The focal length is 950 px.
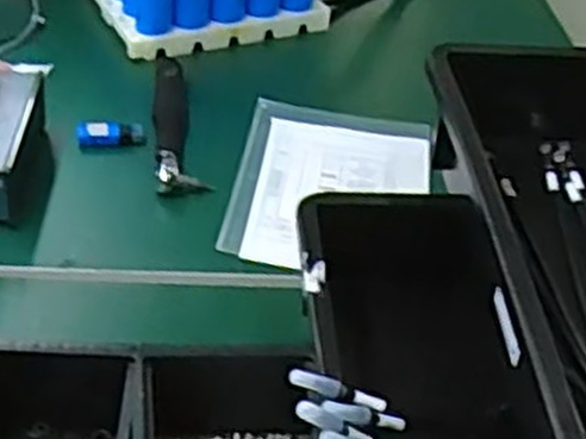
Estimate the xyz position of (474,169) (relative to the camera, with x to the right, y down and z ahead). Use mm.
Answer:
(111, -31, 592)

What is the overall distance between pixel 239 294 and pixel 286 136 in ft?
0.704

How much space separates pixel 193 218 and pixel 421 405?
0.853 feet

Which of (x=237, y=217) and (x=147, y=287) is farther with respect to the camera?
(x=237, y=217)

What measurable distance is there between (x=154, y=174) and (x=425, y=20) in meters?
0.490

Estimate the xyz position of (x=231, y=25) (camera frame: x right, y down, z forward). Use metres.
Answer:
(-0.065, -0.206, 0.999)

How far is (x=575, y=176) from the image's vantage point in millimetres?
714

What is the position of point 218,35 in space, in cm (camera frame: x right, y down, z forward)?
(-7.9, -19.5, 99.4)

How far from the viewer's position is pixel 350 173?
0.840m

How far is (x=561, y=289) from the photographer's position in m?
0.621

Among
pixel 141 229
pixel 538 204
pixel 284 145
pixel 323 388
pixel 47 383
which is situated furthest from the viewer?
pixel 284 145

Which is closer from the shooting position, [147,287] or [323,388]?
[323,388]

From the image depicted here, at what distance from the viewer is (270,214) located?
78.5 centimetres

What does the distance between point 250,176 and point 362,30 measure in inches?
15.08

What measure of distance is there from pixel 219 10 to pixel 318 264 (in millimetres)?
445

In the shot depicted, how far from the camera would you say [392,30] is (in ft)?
3.766

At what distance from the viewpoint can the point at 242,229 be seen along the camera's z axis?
76.7 centimetres

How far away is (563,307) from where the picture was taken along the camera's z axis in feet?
1.990

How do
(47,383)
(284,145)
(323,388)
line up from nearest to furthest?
1. (323,388)
2. (47,383)
3. (284,145)

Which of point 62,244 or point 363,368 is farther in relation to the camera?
point 62,244

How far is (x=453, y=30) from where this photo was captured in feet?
3.774

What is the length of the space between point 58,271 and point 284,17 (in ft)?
1.456

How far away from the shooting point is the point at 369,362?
64.7cm
